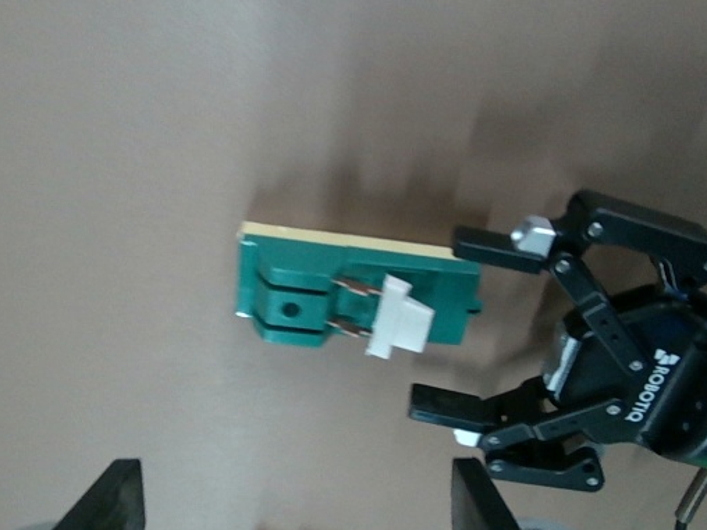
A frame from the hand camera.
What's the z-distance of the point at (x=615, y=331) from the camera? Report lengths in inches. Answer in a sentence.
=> The point at (x=615, y=331) sits about 8.3 in away.
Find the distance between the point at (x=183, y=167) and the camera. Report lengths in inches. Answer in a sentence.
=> The camera is 10.4 in from the point at (x=183, y=167).
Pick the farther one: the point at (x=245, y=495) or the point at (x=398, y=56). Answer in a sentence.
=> The point at (x=245, y=495) sits farther back.
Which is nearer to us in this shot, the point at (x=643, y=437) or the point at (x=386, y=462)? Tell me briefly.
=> Closer: the point at (x=643, y=437)
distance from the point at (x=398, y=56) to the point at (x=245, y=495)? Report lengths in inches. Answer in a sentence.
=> The distance is about 11.6 in.
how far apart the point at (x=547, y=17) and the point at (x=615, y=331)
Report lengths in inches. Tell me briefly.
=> Close to 5.5 in.
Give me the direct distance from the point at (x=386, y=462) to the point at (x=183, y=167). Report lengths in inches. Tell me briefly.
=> Straight line: 8.9 in.
